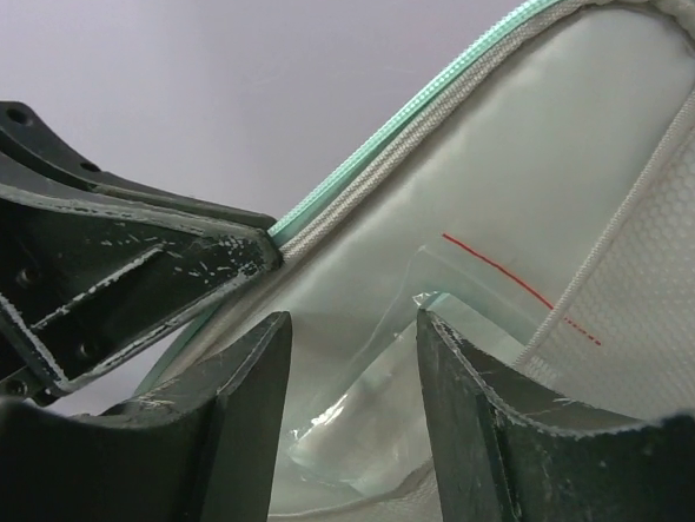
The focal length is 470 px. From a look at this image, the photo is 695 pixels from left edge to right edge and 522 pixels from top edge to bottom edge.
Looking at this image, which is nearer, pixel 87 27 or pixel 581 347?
pixel 581 347

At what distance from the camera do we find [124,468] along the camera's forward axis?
50 millimetres

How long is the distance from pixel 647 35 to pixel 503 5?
17.79 inches

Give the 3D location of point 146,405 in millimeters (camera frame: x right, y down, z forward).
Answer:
(-32, 23, 73)

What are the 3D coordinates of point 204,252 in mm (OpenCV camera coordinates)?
(-43, -2, 141)

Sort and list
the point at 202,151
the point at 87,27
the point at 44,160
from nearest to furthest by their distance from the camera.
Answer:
the point at 44,160, the point at 87,27, the point at 202,151

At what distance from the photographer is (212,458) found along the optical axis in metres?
0.07

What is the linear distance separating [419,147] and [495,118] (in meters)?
0.02

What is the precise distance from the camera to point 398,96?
536mm

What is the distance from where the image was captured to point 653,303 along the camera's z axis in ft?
0.55

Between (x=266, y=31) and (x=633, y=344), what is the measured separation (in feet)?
1.48

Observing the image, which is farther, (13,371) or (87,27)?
(87,27)

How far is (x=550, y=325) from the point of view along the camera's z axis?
16.3cm

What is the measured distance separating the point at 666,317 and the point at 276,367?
14.5 centimetres

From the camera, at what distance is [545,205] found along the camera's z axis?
14.7cm

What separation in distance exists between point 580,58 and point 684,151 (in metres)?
0.05

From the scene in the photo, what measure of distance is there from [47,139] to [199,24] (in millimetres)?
354

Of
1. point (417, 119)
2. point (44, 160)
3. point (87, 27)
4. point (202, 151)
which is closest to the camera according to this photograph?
point (417, 119)

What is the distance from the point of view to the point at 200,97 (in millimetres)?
494

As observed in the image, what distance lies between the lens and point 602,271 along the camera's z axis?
159 mm

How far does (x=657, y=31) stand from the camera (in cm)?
13.0

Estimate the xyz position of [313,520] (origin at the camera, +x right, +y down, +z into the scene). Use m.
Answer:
(-0.014, 0.106, 0.187)

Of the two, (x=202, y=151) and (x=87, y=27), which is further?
(x=202, y=151)
